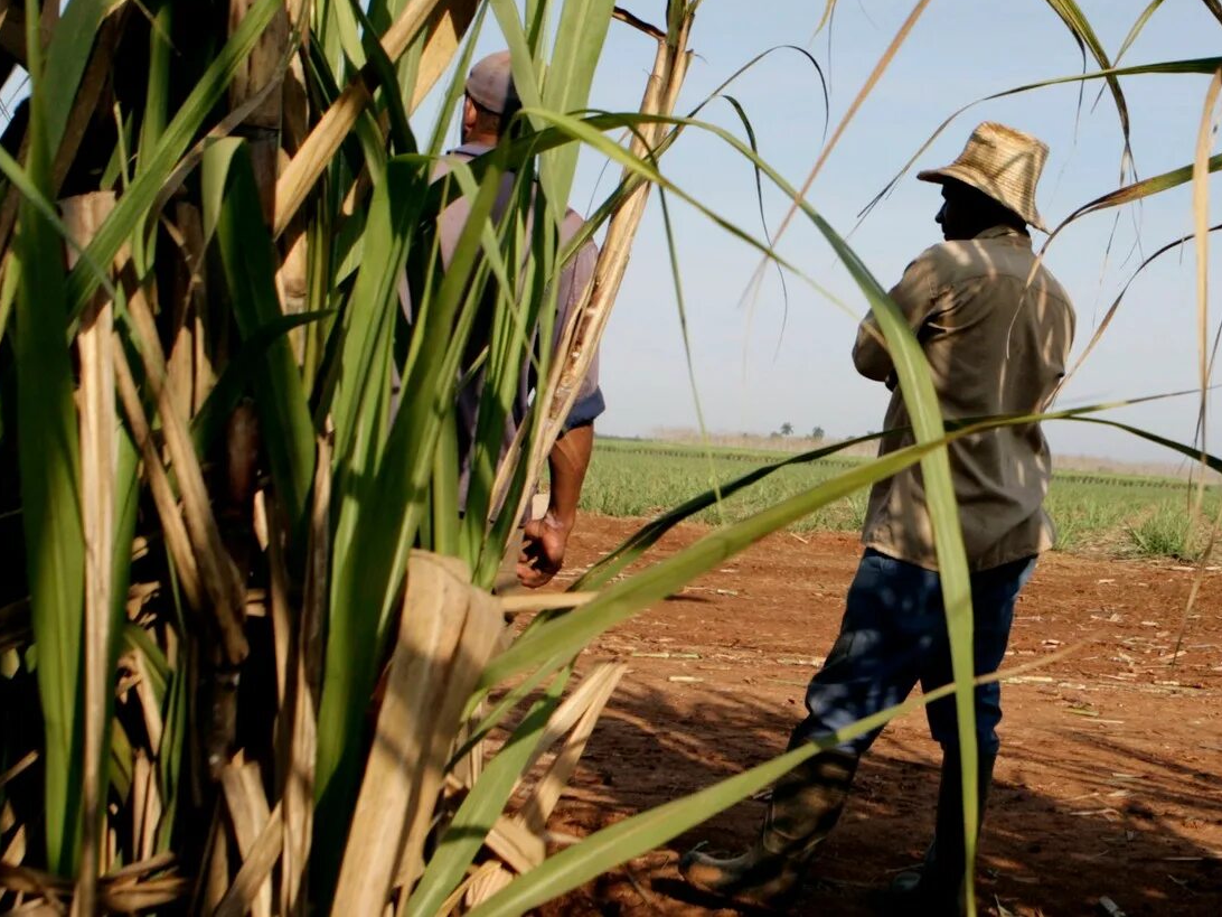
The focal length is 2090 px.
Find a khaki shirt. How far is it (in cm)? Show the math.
Pixel: (976, 377)
Endpoints: (971, 565), (994, 230)
Apparent size = √((994 − 971)² + (565 − 230)²) = 336 px
Actual size ≈ 74.6 cm
Depth = focal length × actual size / apparent size = 2090 × 74.6 / 336 = 464.0 cm
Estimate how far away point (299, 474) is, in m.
2.163
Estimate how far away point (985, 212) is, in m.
4.865
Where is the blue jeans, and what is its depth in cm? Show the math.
Pixel: (909, 651)
Endpoints: (792, 729), (1032, 565)
Apparent size = √((1032 − 792)² + (729 − 565)²) = 291 px
Actual size ≈ 62.6 cm
Depth = focal length × actual size / apparent size = 2090 × 62.6 / 291 = 449.6 cm
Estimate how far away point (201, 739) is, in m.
2.159
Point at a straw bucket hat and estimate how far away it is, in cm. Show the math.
Pixel: (998, 167)
Endpoints: (918, 171), (1039, 180)
Apparent size = √((1039 − 918)² + (180 − 171)²) = 121 px
Actual size ≈ 27.8 cm
Depth = focal length × actual size / apparent size = 2090 × 27.8 / 121 = 480.2 cm
